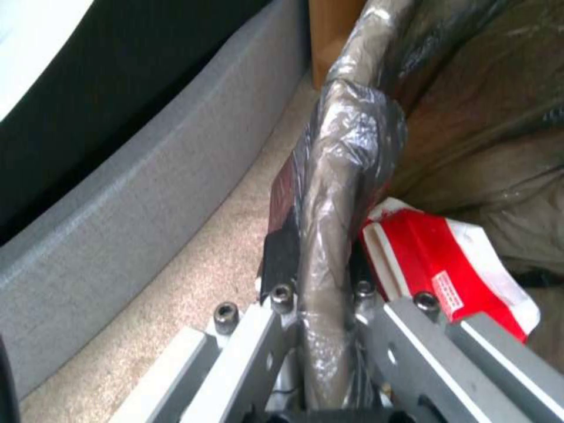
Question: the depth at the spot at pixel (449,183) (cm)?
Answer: 23.5 cm

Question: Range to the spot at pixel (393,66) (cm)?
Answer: 14.1 cm

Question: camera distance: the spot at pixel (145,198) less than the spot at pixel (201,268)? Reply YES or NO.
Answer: YES

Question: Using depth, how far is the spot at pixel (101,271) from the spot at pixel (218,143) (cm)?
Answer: 21.7 cm

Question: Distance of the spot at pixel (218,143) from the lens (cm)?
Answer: 46.0 cm

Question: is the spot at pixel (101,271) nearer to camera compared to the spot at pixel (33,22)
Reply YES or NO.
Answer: NO

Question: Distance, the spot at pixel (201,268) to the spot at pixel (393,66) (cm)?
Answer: 40.0 cm

